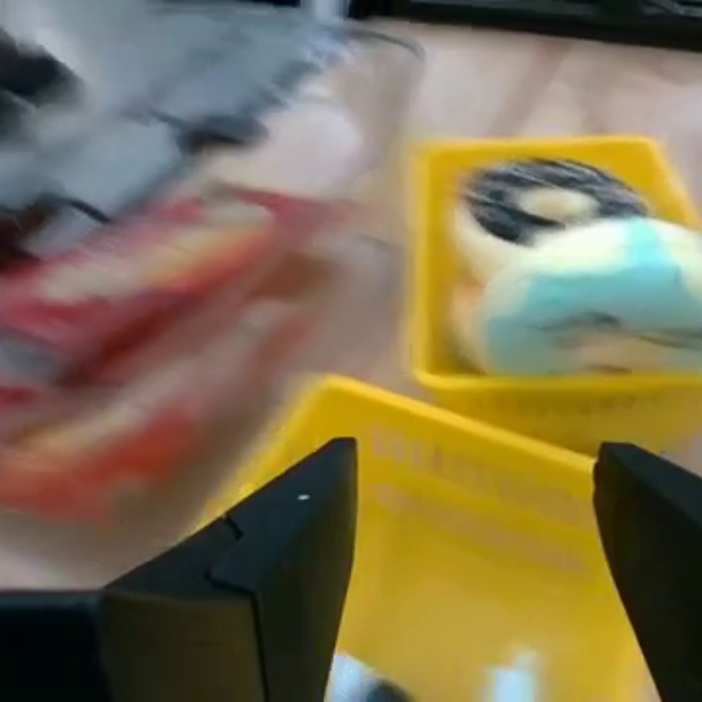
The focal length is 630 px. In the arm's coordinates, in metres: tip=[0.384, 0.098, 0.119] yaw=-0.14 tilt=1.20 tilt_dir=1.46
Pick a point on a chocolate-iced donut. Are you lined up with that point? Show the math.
Chocolate-iced donut: pixel (537, 195)
Spot straight below the gripper: (470, 692)
Error right in the picture ≈ 0.036 m
Error up in the picture ≈ 0.161 m
Picture right, in the arm's axes = (cos(yaw), sin(yaw)) = (cos(-0.14), sin(-0.14)) = (0.990, -0.140)
Picture up, in the arm's axes = (-sin(yaw), cos(yaw)) = (0.140, 0.990)
Move = error right × picture right + error up × picture up = 0.036 × (0.990, -0.140) + 0.161 × (0.140, 0.990) = (0.058, 0.154) m
Target = tip + move = (0.384, 0.098) + (0.058, 0.154) = (0.442, 0.252) m
Length of the move = √(0.058² + 0.154²) = 0.165 m
Lined up (within 0.02 m)? 0.165 ≥ 0.02, so no
